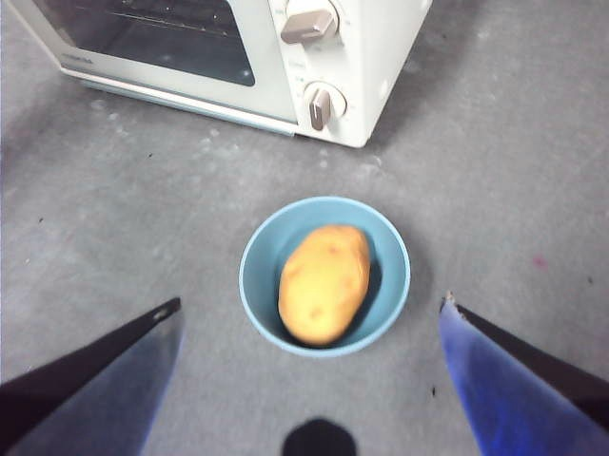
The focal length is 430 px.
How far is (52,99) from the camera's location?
506mm

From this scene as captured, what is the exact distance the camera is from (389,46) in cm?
35.1

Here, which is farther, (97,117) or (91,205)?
(97,117)

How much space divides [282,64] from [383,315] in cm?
20.5

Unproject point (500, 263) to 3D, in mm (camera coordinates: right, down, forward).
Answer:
(150, 30, 344)

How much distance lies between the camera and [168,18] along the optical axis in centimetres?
35.2

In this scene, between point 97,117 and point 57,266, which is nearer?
point 57,266

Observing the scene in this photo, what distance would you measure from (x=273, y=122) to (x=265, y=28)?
107 millimetres

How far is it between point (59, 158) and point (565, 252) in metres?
0.493

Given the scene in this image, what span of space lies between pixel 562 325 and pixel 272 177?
270 mm

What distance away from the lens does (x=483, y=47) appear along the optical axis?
46.0cm

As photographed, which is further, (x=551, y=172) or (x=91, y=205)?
(x=91, y=205)

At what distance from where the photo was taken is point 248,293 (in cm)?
30.4

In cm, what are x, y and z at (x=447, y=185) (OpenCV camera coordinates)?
(12.1, -3.7, 38.4)

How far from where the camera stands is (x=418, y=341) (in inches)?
12.79

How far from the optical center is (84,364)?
3.46 inches

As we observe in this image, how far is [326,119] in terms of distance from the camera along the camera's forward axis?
13.71 inches

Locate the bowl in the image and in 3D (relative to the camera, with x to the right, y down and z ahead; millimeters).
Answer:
(262,274), at (-39, 37, 329)
